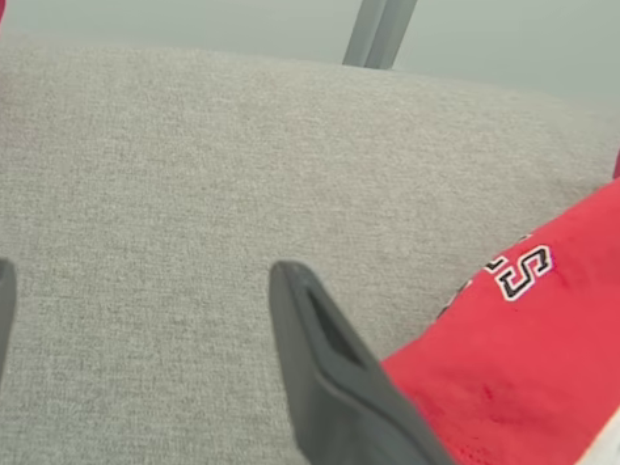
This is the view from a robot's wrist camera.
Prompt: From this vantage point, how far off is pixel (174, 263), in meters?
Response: Pixel (174, 263) is at a depth of 0.236 m.

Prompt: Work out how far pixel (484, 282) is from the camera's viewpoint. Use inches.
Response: Pixel (484, 282) lies at roughly 8.8 in from the camera.

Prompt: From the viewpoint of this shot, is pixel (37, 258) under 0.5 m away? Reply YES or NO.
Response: YES.

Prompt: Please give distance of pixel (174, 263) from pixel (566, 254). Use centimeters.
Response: The actual distance between pixel (174, 263) and pixel (566, 254) is close to 12.8 cm.

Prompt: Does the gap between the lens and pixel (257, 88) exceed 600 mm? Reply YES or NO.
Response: NO.

